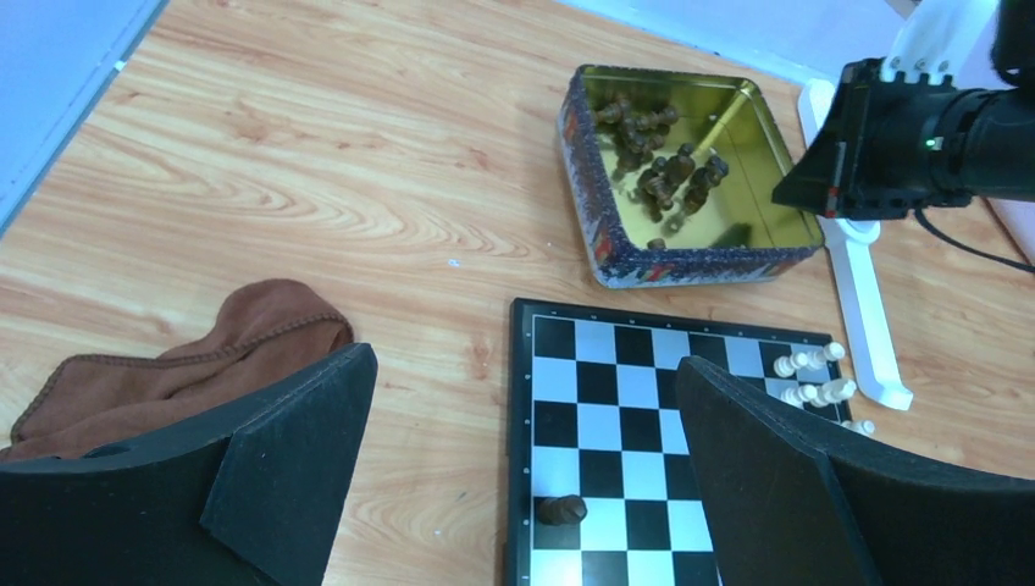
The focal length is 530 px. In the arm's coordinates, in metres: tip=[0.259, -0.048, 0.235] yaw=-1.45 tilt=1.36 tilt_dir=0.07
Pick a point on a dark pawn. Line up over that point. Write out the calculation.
Dark pawn: pixel (562, 512)
Where the gripper would land: (443, 479)
Gap right in the picture ≈ 0.063 m
Gap up in the picture ≈ -0.022 m
Picture right, in the arm's axes = (cos(yaw), sin(yaw)) = (cos(-1.45), sin(-1.45)) = (0.121, -0.993)
Picture up, in the arm's axes = (-sin(yaw), cos(yaw)) = (0.993, 0.121)
Move = gap right × picture right + gap up × picture up = 0.063 × (0.121, -0.993) + (-0.022) × (0.993, 0.121) = (-0.014, -0.065) m
Goal = tip + move = (0.259, -0.048) + (-0.014, -0.065) = (0.245, -0.113) m
Length of the move = √((-0.014)² + (-0.065)²) = 0.066 m
Lined up to begin with (within 0.02 m)? 0.066 ≥ 0.02, so no
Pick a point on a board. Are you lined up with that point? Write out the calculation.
Board: pixel (598, 448)
Where the gripper would land: (443, 479)
Gap right in the picture ≈ 0.102 m
Gap up in the picture ≈ 0.024 m
Picture right, in the arm's axes = (cos(yaw), sin(yaw)) = (cos(-1.45), sin(-1.45)) = (0.121, -0.993)
Picture up, in the arm's axes = (-sin(yaw), cos(yaw)) = (0.993, 0.121)
Move = gap right × picture right + gap up × picture up = 0.102 × (0.121, -0.993) + 0.024 × (0.993, 0.121) = (0.036, -0.098) m
Goal = tip + move = (0.259, -0.048) + (0.036, -0.098) = (0.295, -0.146) m
Length of the move = √(0.036² + (-0.098)²) = 0.104 m
Lined up (within 0.02 m)? 0.104 ≥ 0.02, so no
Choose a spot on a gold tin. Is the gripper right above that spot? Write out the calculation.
Gold tin: pixel (763, 243)
Where the gripper would land: (443, 479)
Gap right in the picture ≈ 0.238 m
Gap up in the picture ≈ 0.190 m
Picture right, in the arm's axes = (cos(yaw), sin(yaw)) = (cos(-1.45), sin(-1.45)) = (0.121, -0.993)
Picture up, in the arm's axes = (-sin(yaw), cos(yaw)) = (0.993, 0.121)
Move = gap right × picture right + gap up × picture up = 0.238 × (0.121, -0.993) + 0.190 × (0.993, 0.121) = (0.217, -0.213) m
Goal = tip + move = (0.259, -0.048) + (0.217, -0.213) = (0.476, -0.261) m
Length of the move = √(0.217² + (-0.213)²) = 0.304 m
Lined up (within 0.02 m)? 0.304 ≥ 0.02, so no
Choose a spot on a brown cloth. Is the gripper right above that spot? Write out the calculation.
Brown cloth: pixel (112, 397)
Where the gripper would land: (443, 479)
Gap right in the picture ≈ -0.200 m
Gap up in the picture ≈ 0.032 m
Picture right, in the arm's axes = (cos(yaw), sin(yaw)) = (cos(-1.45), sin(-1.45)) = (0.121, -0.993)
Picture up, in the arm's axes = (-sin(yaw), cos(yaw)) = (0.993, 0.121)
Move = gap right × picture right + gap up × picture up = -0.200 × (0.121, -0.993) + 0.032 × (0.993, 0.121) = (0.008, 0.202) m
Goal = tip + move = (0.259, -0.048) + (0.008, 0.202) = (0.267, 0.154) m
Length of the move = √(0.008² + 0.202²) = 0.202 m
Lined up (within 0.02 m)? 0.202 ≥ 0.02, so no
